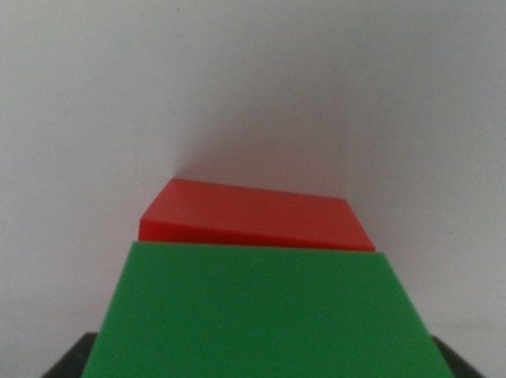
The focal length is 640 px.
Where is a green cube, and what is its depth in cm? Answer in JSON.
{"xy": [268, 353], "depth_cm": 8.9}
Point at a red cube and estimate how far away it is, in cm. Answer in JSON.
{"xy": [254, 218], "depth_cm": 13.9}
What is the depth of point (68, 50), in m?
0.173
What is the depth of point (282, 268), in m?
0.116
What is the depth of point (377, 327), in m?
0.098
